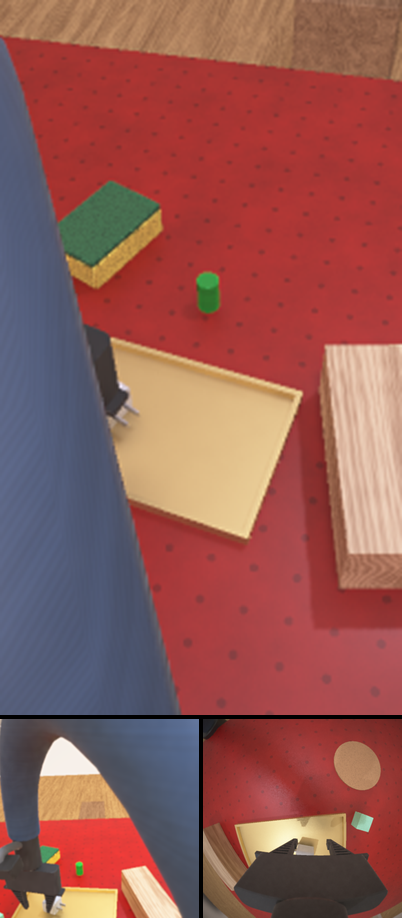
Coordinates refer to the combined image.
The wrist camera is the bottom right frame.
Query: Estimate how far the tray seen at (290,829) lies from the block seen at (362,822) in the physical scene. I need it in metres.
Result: Around 0.124 m, point to point.
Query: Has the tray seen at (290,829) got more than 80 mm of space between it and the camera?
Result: yep
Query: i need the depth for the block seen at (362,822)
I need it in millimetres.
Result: That's 146 mm.
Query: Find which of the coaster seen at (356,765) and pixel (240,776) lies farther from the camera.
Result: Looks like pixel (240,776).
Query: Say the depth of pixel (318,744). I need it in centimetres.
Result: Maybe 14.9 cm.
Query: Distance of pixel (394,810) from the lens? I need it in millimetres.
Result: Somewhere near 158 mm.
